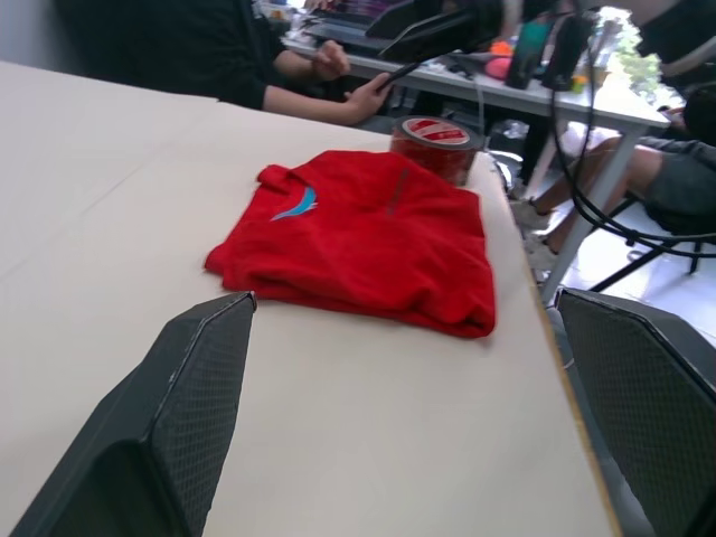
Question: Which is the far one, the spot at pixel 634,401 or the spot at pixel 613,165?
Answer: spot at pixel 613,165

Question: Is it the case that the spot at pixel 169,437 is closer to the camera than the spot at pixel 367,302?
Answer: Yes.

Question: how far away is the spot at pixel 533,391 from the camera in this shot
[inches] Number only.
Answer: 11

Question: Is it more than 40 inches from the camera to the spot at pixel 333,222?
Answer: No.

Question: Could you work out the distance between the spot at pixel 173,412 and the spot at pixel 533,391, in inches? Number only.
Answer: 11

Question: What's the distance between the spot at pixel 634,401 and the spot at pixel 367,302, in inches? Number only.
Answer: 10

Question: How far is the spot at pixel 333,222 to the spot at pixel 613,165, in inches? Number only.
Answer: 38

